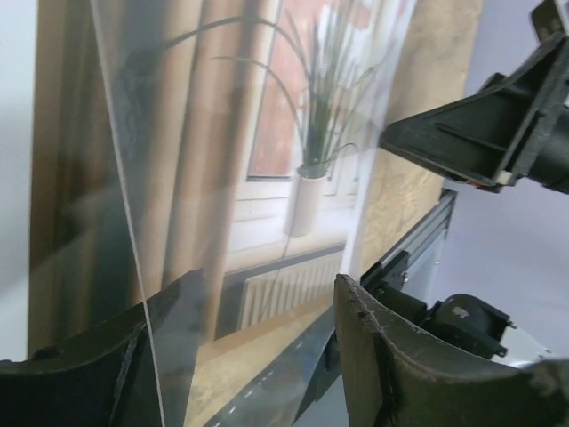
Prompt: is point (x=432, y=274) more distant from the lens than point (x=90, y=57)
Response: yes

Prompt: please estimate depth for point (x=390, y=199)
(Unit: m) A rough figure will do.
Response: 0.43 meters

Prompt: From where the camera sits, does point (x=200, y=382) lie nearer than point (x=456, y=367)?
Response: no

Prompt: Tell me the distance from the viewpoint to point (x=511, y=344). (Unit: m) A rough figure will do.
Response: 0.39 meters

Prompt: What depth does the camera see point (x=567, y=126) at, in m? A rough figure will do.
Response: 0.26 meters

